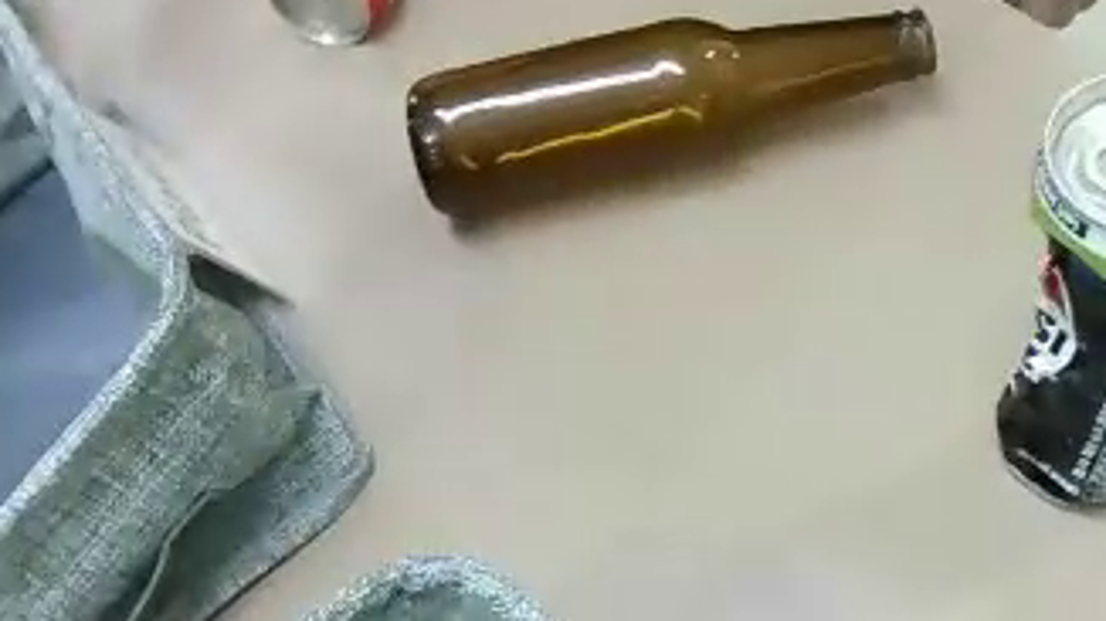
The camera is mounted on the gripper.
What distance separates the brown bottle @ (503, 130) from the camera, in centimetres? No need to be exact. 42 centimetres
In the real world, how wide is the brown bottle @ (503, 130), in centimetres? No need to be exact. 5 centimetres
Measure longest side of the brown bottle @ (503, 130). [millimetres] 191 millimetres
